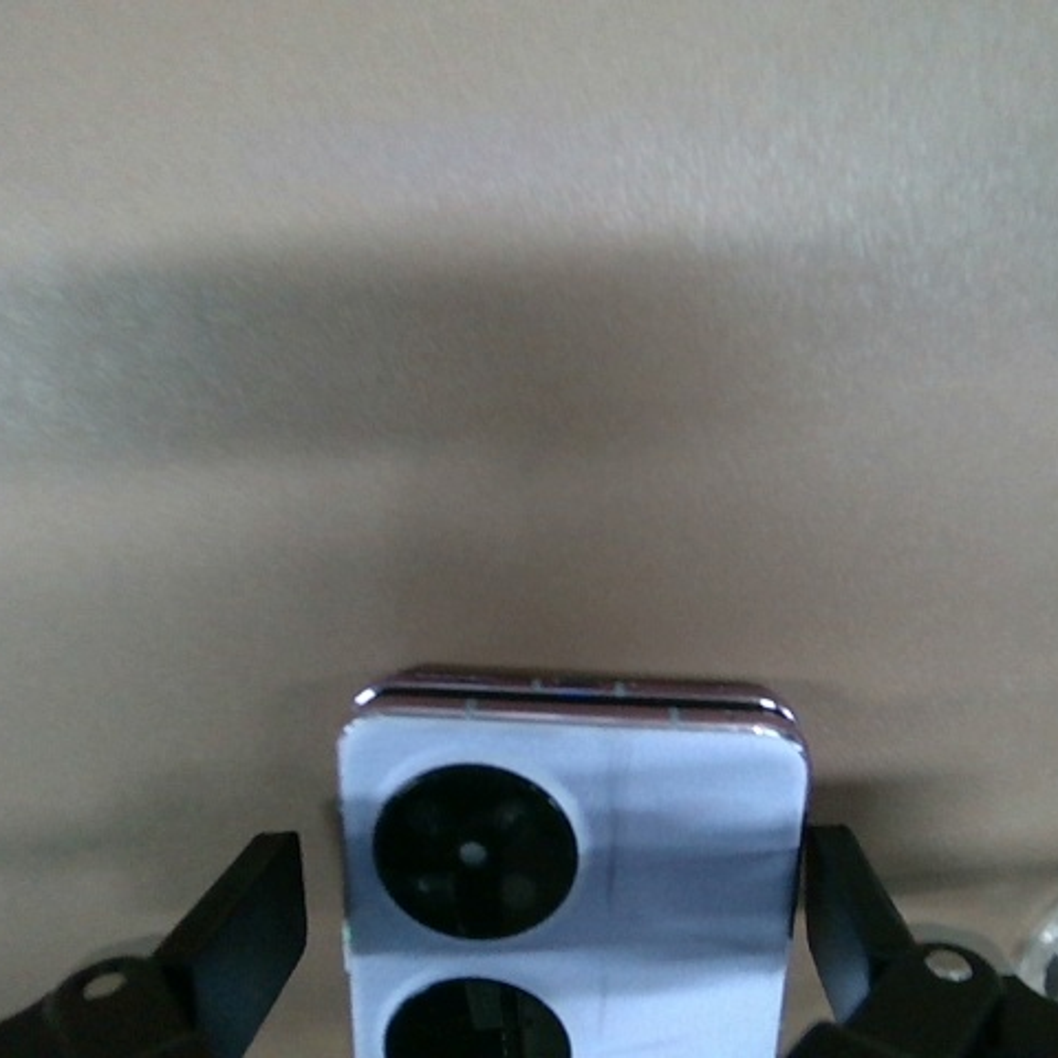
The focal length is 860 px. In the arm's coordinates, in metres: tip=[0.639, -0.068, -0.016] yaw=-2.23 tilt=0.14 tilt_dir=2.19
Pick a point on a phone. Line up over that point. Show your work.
Phone: pixel (574, 847)
Spot straight below the gripper: (555, 843)
Error right in the picture ≈ 0.005 m
Error up in the picture ≈ 0.014 m
Picture right, in the arm's axes = (cos(yaw), sin(yaw)) = (cos(-2.23), sin(-2.23)) = (-0.612, -0.790)
Picture up, in the arm's axes = (-sin(yaw), cos(yaw)) = (0.790, -0.612)
Move = error right × picture right + error up × picture up = 0.005 × (-0.612, -0.790) + 0.014 × (0.790, -0.612) = (0.008, -0.013) m
Goal = tip + move = (0.639, -0.068) + (0.008, -0.013) = (0.647, -0.081) m
Distance to move = √(0.008² + (-0.013)²) = 0.015 m
Lined up before moving (within 0.02 m)? 0.015 < 0.02, so yes
